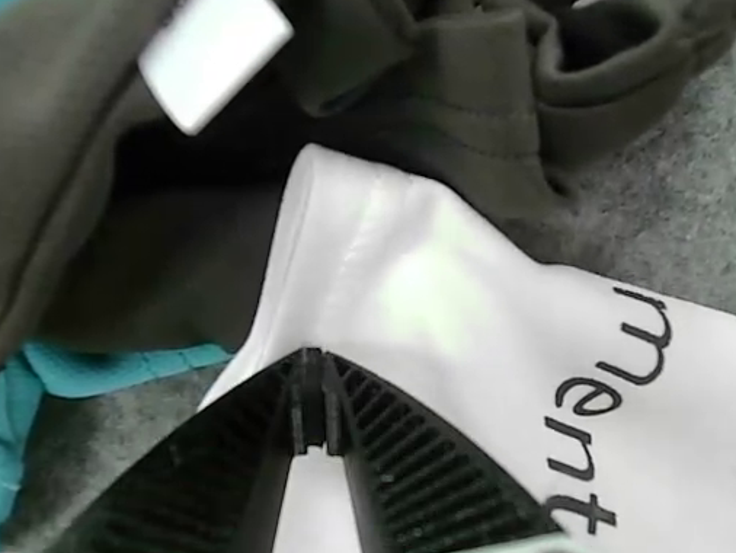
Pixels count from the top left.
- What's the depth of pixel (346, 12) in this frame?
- ~8.2 cm.
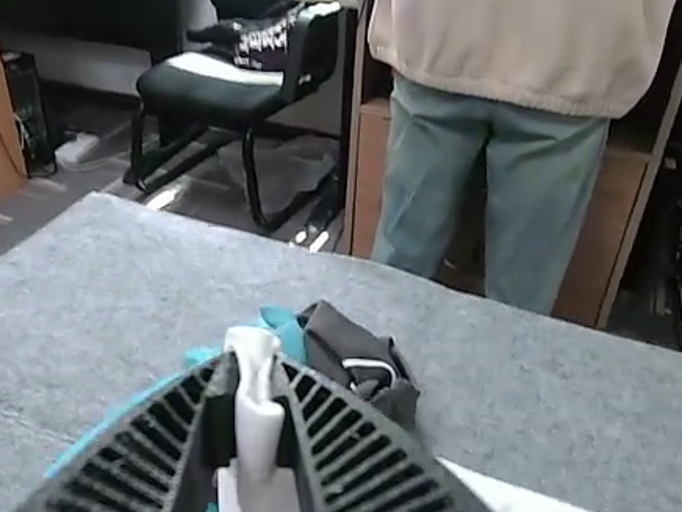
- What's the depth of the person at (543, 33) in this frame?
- ~95.0 cm.
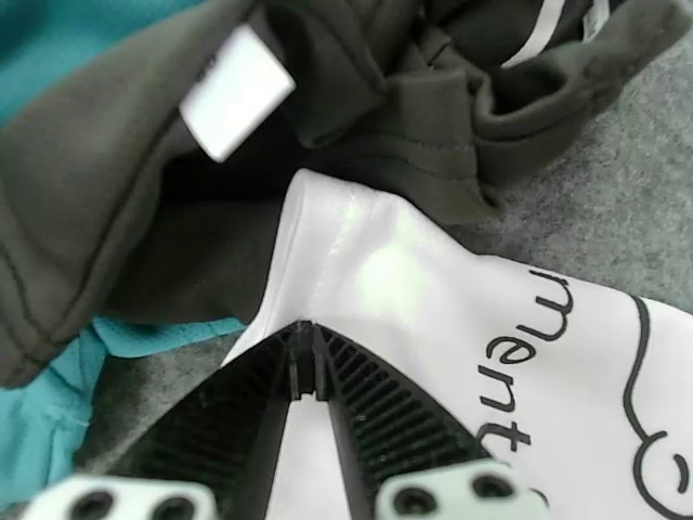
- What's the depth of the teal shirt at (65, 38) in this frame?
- ~9.3 cm.
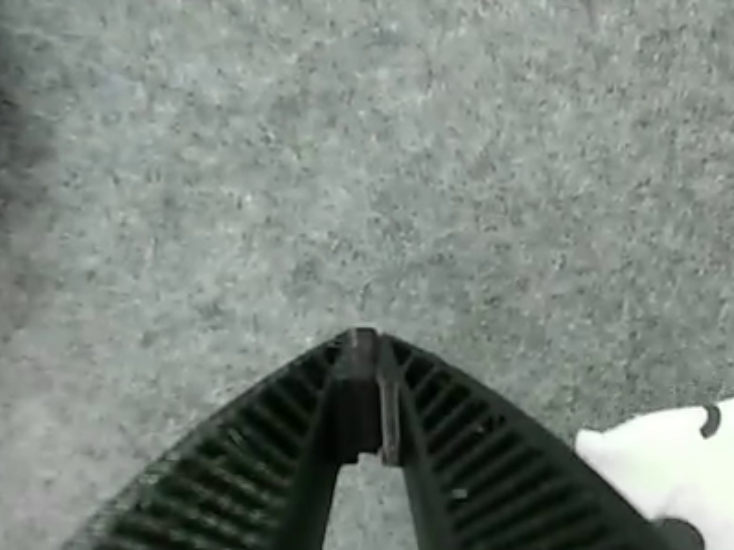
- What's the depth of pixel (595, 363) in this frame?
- ~15.3 cm.
